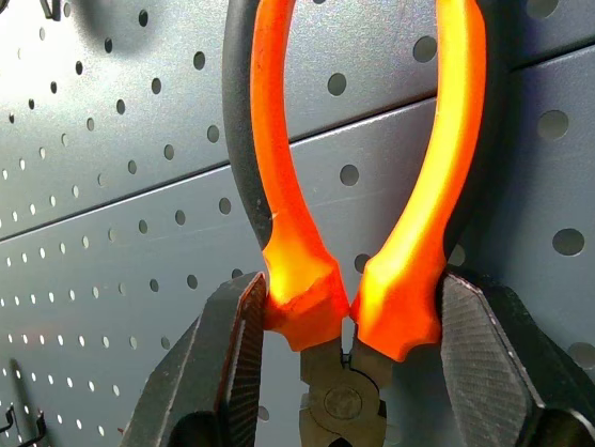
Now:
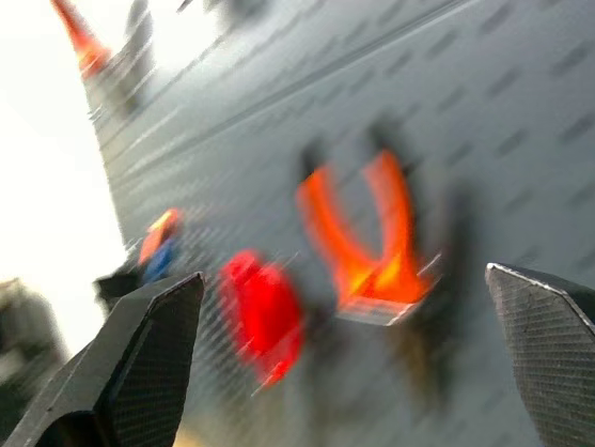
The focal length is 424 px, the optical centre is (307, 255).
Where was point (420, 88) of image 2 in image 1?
hidden
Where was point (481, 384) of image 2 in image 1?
out of view
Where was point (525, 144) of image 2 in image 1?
out of view
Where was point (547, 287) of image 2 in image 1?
on the gripper
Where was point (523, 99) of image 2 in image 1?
out of view
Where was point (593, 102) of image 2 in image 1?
out of view
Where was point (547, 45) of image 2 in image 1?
out of view
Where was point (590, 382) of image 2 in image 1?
on the gripper
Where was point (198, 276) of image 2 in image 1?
on the gripper
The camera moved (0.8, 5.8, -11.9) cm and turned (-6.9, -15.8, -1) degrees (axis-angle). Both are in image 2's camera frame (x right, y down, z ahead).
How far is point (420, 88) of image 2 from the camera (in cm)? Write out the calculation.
Match in image 1: hidden, so can't triangulate
Depth by eye ~ 21.0 cm
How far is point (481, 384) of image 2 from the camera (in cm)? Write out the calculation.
Match in image 1: out of view, so can't triangulate
Depth by eye ~ 21.1 cm
